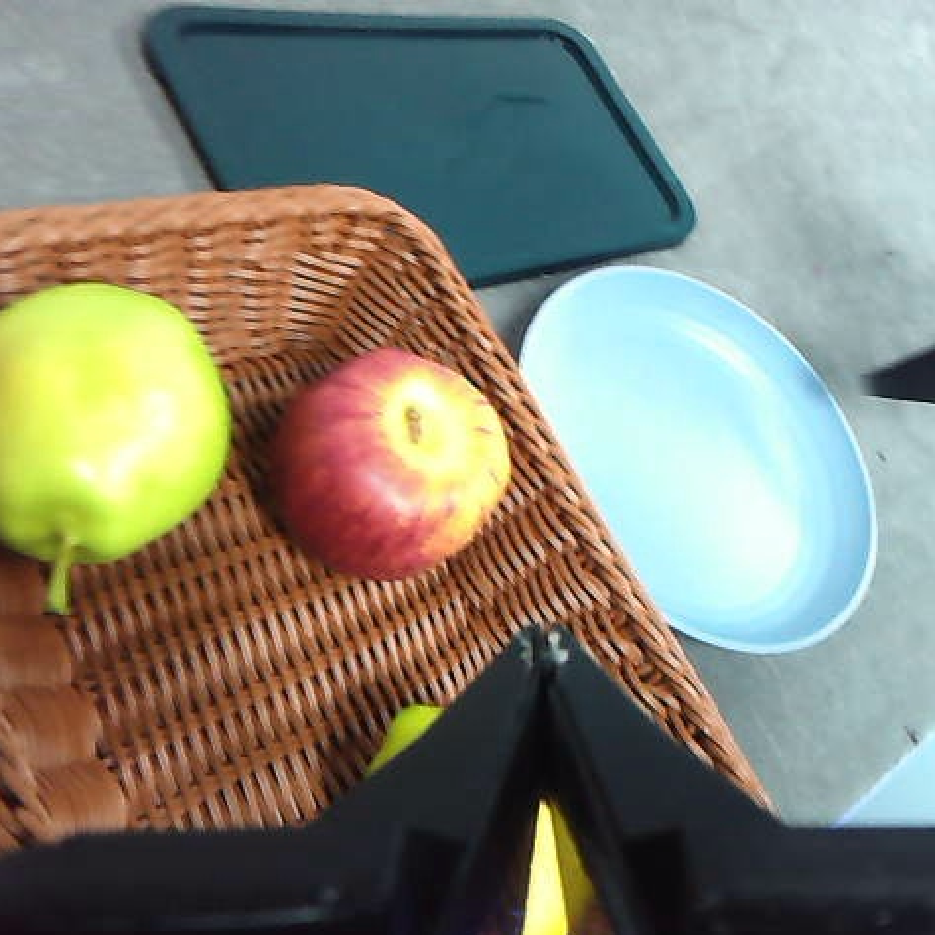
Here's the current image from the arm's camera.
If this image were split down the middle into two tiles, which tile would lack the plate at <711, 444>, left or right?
left
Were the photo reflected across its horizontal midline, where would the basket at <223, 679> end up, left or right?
left
